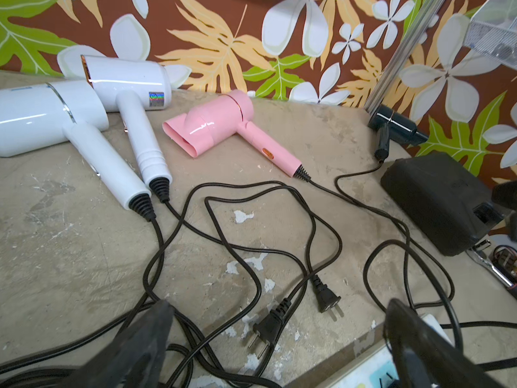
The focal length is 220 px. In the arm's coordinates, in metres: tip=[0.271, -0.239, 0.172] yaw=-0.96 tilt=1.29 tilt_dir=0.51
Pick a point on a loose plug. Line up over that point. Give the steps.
Loose plug: at (325, 297)
Spot straight below the gripper: (228, 372)
Gap right in the image ≈ 0.106 m
Gap up in the image ≈ 0.071 m
Image right, in the arm's axes = (cos(yaw), sin(yaw)) = (cos(-0.96), sin(-0.96)) = (0.574, -0.819)
Image up, in the arm's axes = (-sin(yaw), cos(yaw)) = (0.819, 0.574)
Move = gap right × image right + gap up × image up = 0.106 × (0.574, -0.819) + 0.071 × (0.819, 0.574) = (0.119, -0.046) m
Goal = tip + move = (0.271, -0.239) + (0.119, -0.046) = (0.390, -0.285) m
Length of the move = √(0.119² + (-0.046)²) = 0.128 m
Lined up already (within 0.02 m)? 0.128 ≥ 0.02, so no
